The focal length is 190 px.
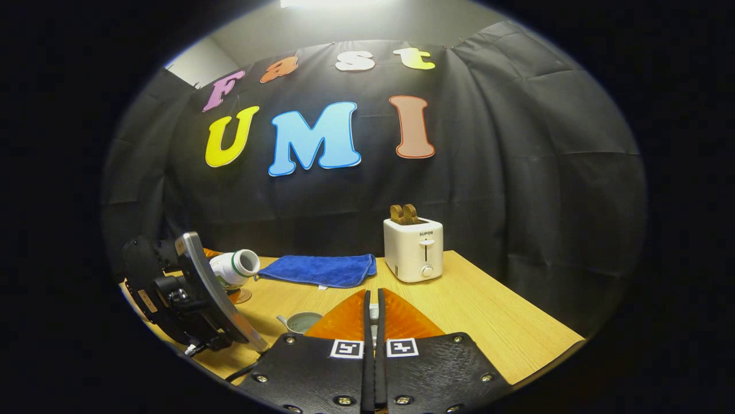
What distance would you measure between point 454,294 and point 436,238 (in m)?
0.161

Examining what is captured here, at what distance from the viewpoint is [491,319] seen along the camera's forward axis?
0.215m

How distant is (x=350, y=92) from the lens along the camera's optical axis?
60.7 centimetres

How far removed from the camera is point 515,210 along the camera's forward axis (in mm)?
458

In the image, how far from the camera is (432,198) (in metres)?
0.667

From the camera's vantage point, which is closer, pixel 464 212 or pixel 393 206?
pixel 393 206

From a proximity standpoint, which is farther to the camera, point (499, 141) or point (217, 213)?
point (217, 213)

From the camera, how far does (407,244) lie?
0.422 meters

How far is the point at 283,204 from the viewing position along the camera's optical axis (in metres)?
0.641

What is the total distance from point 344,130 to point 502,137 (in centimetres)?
59.6

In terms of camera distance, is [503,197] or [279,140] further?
[279,140]

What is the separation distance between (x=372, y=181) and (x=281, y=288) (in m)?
0.495

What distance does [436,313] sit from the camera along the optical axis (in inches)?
11.26

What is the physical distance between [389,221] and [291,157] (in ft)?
1.473

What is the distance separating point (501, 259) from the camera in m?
0.504

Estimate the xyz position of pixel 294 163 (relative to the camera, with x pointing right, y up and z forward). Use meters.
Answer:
(-0.280, 0.209, 0.625)

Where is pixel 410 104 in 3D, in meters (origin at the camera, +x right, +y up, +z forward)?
(0.171, 0.502, 0.617)
